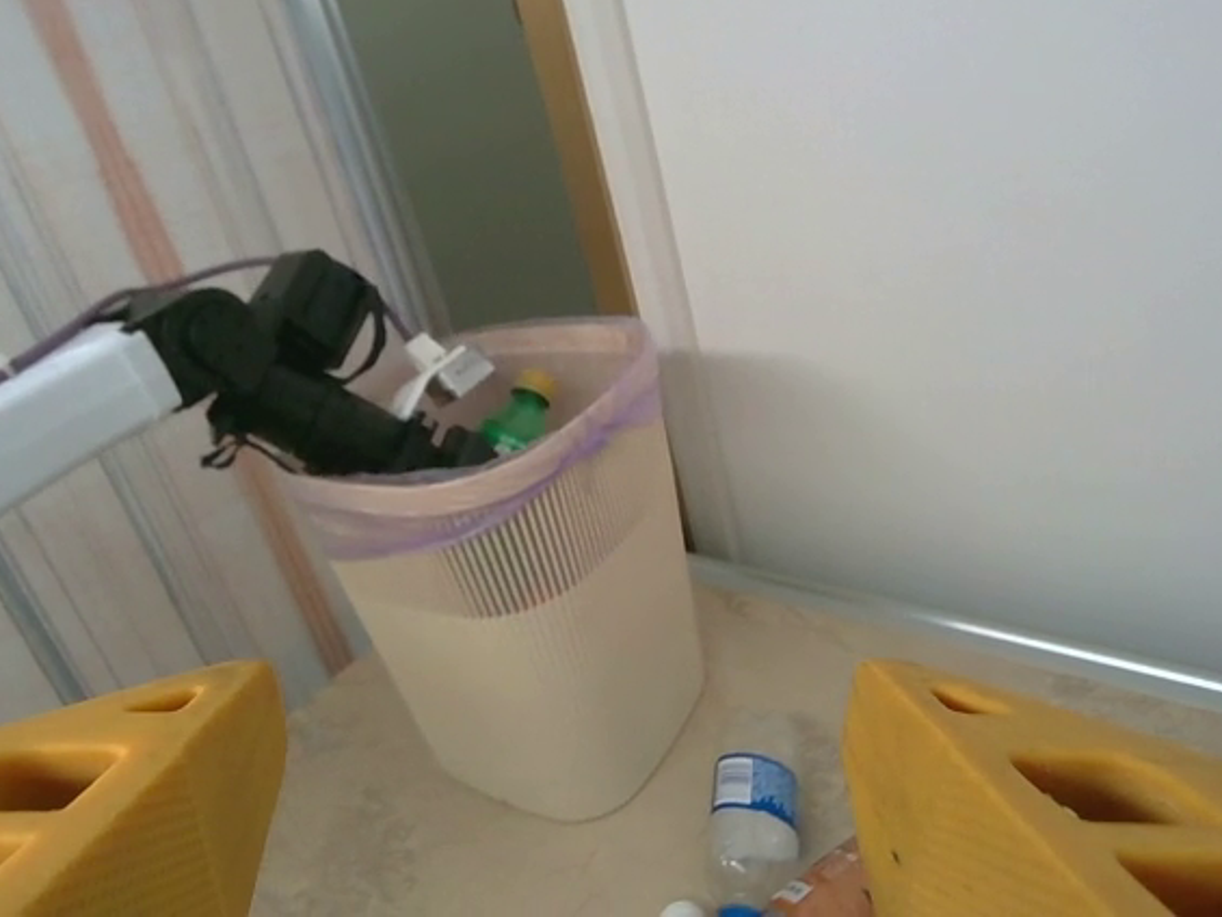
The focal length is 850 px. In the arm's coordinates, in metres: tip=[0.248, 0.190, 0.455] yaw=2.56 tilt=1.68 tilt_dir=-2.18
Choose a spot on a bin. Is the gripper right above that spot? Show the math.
Bin: pixel (522, 591)
Spot straight below the gripper: below the picture
Offset right in the picture ≈ -0.089 m
Offset up in the picture ≈ 0.372 m
Picture right, in the arm's axes = (cos(yaw), sin(yaw)) = (cos(2.56), sin(2.56)) = (-0.836, 0.549)
Picture up, in the arm's axes = (-sin(yaw), cos(yaw)) = (-0.549, -0.836)
Move = offset right × picture right + offset up × picture up = -0.089 × (-0.836, 0.549) + 0.372 × (-0.549, -0.836) = (-0.130, -0.360) m
New position = tip + move = (0.248, 0.190) + (-0.130, -0.360) = (0.118, -0.170) m
Distance to move = √((-0.130)² + (-0.360)²) = 0.383 m
Lined up (within 0.02 m)? 0.383 ≥ 0.02, so no
